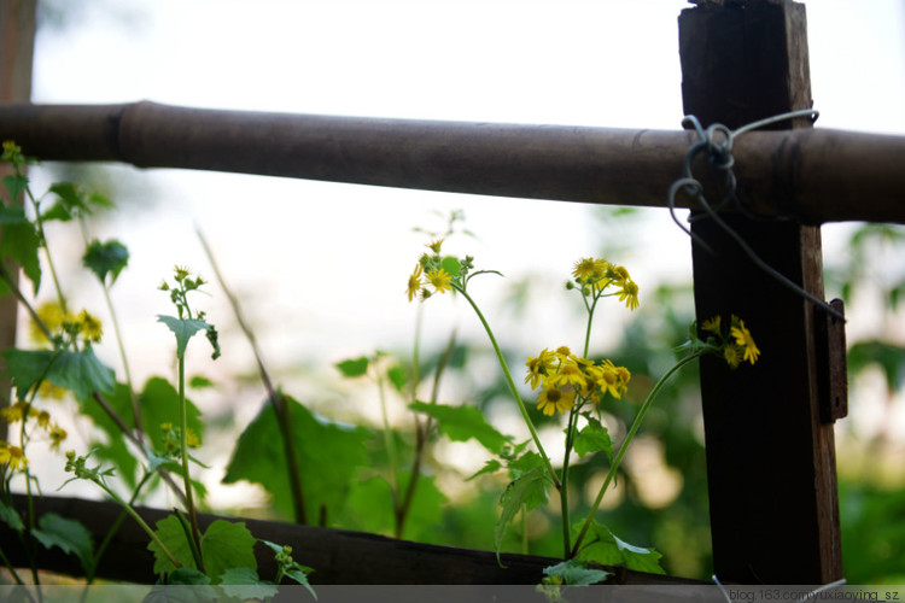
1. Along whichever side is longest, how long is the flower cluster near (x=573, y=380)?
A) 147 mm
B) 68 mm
B
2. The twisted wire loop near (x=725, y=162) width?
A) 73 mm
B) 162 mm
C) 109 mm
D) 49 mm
C
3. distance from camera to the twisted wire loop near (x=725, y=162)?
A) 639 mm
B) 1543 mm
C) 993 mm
A
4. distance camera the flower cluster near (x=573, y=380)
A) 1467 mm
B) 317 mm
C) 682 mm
C
